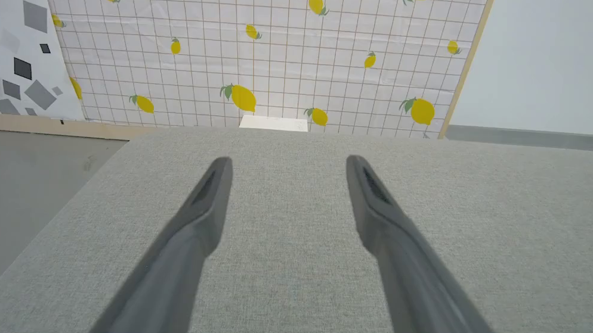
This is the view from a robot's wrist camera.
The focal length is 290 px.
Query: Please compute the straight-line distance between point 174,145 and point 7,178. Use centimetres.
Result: About 79.9 centimetres.
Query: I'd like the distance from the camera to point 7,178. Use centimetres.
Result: About 79.9 centimetres.
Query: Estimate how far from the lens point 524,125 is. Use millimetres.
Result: About 1160 millimetres.
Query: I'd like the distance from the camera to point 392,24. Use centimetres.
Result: About 78.7 centimetres.
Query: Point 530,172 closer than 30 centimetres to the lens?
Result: No.
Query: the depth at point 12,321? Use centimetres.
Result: About 20.0 centimetres.
